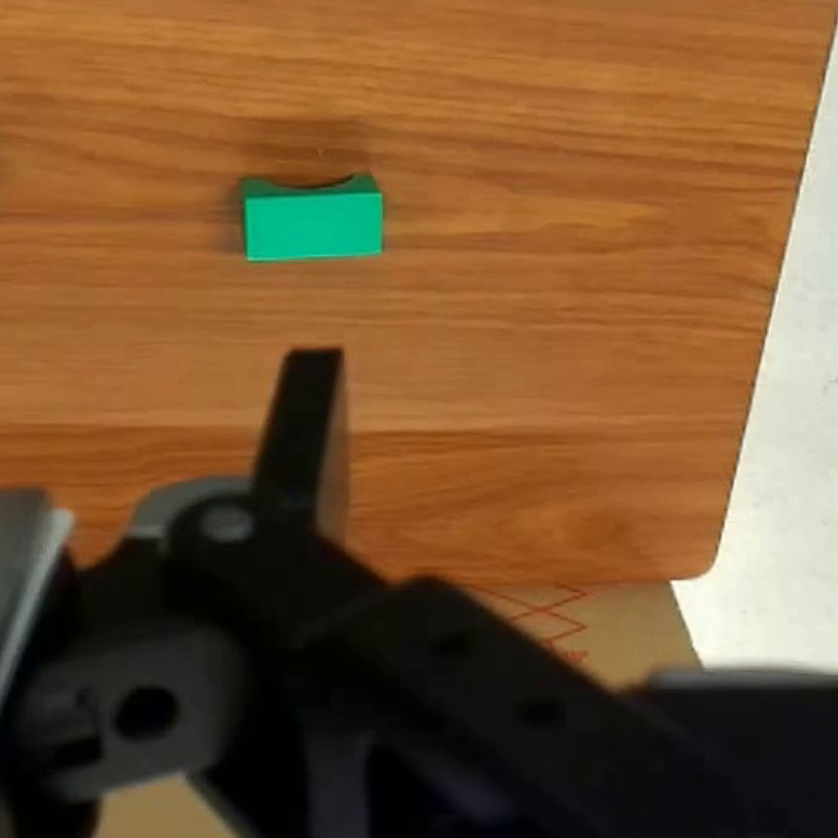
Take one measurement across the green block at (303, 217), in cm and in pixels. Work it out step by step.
Actual size: about 5.9 cm
Endpoints: (244, 220), (384, 214)
Size in the image = sqrt((384 - 244)^2 + (220 - 214)^2) = 140 px
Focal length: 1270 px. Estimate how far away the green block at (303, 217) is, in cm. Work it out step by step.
Distance from the camera = focal length * actual size / size in the image = 1270 * 5.9 / 140 = 53.5 cm
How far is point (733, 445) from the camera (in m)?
0.66
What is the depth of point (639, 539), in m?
0.67
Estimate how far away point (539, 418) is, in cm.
63.3
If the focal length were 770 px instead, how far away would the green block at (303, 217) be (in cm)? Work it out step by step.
Distance from the camera = focal length * actual size / size in the image = 770 * 5.9 / 140 = 32.5 cm
